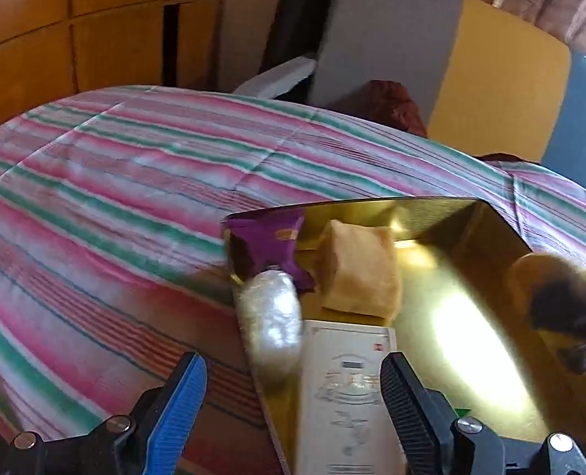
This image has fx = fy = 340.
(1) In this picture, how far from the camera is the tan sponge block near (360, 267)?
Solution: Approximately 24.2cm.
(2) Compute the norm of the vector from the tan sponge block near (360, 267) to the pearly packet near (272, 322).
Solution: Approximately 8.0cm.
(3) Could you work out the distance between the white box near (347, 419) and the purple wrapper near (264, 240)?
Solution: Approximately 13.6cm.
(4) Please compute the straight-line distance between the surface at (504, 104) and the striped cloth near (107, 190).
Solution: Approximately 101.7cm.
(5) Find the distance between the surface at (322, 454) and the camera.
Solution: Approximately 13.0cm.
